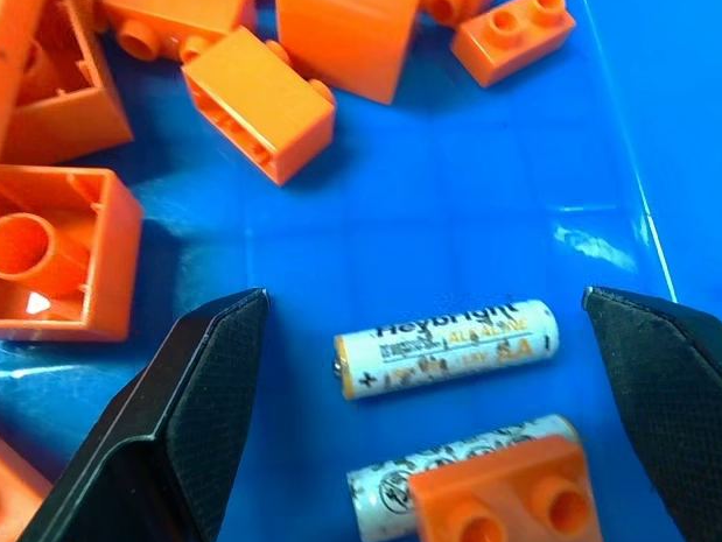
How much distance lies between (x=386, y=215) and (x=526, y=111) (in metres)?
0.052

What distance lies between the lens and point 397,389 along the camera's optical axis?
99 millimetres

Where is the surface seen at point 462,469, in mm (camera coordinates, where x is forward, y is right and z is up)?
(82, 18, -35)

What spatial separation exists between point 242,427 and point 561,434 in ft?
0.206

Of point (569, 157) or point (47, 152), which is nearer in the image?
point (47, 152)

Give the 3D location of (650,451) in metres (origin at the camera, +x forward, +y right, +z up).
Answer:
(0.080, 0.050, -0.031)

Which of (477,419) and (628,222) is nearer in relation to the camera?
(477,419)

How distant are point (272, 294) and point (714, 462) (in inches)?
3.24

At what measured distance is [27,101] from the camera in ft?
0.291

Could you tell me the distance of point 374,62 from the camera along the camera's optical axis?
0.366 ft

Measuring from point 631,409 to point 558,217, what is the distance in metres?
0.052

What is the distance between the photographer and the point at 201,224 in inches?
4.15

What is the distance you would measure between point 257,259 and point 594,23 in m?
0.122

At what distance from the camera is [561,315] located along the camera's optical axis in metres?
0.110

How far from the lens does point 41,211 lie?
3.66 inches

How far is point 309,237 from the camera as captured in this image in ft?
0.355

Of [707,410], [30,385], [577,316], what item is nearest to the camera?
[707,410]

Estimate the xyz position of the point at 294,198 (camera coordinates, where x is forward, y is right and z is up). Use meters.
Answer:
(0.111, -0.016, 0.017)

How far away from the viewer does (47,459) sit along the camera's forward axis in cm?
8.6

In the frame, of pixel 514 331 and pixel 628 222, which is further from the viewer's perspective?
pixel 628 222

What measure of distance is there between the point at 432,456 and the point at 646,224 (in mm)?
84

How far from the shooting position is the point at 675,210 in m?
0.122

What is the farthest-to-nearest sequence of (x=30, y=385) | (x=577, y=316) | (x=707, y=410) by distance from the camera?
(x=577, y=316), (x=30, y=385), (x=707, y=410)
